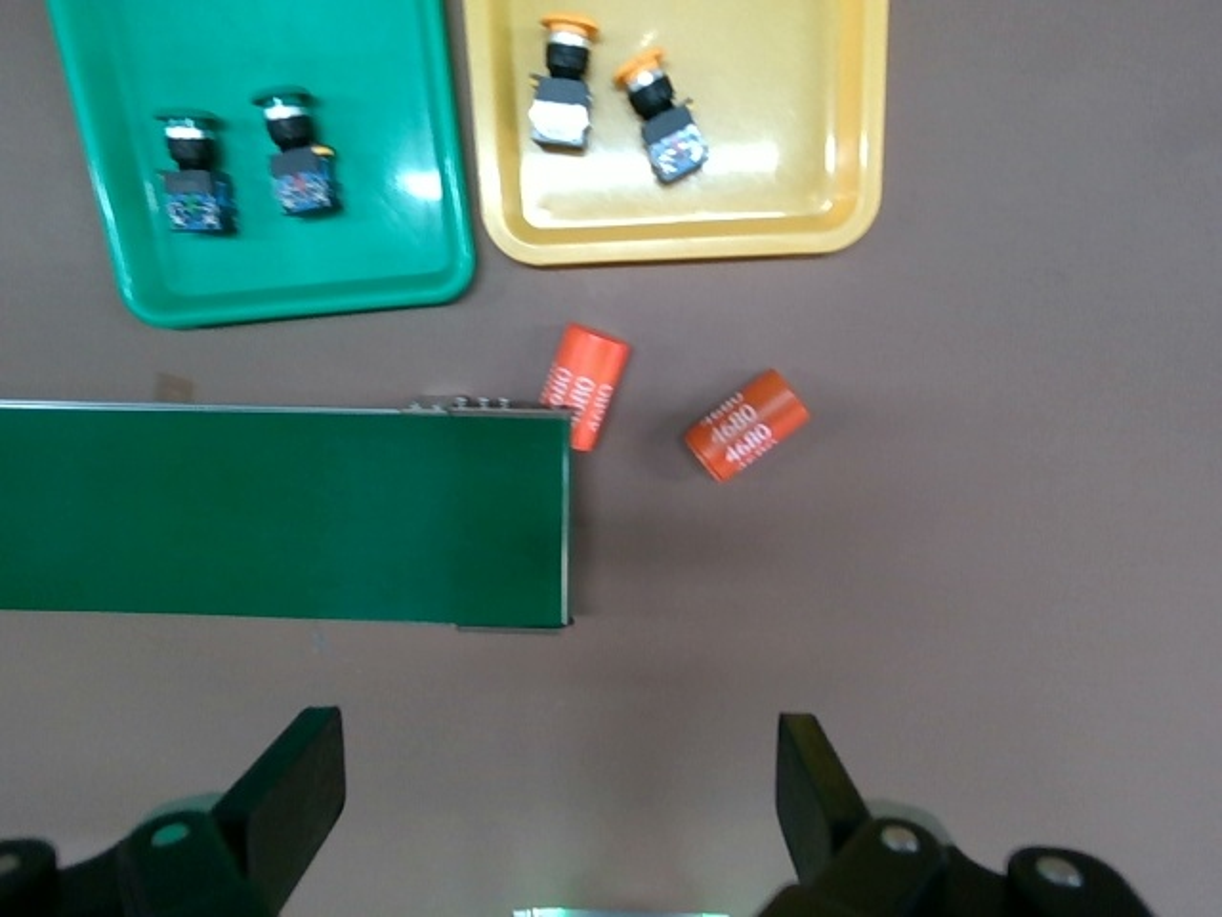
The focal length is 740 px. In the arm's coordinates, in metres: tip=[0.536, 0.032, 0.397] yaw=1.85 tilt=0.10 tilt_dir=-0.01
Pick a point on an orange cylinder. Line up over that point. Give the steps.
Orange cylinder: at (760, 415)
Spot straight below the gripper: (611, 427)
Gap right in the image ≈ 0.105 m
Gap up in the image ≈ 0.013 m
Image right, in the arm's axes = (cos(yaw), sin(yaw)) = (cos(1.85), sin(1.85)) = (-0.276, 0.961)
Image up, in the arm's axes = (-sin(yaw), cos(yaw)) = (-0.961, -0.276)
Move = gap right × image right + gap up × image up = 0.105 × (-0.276, 0.961) + 0.013 × (-0.961, -0.276) = (-0.041, 0.097) m
New position = tip + move = (0.536, 0.032) + (-0.041, 0.097) = (0.495, 0.129) m
Distance to move = √((-0.041)² + 0.097²) = 0.105 m
Lined up already (within 0.02 m)? 0.105 ≥ 0.02, so no
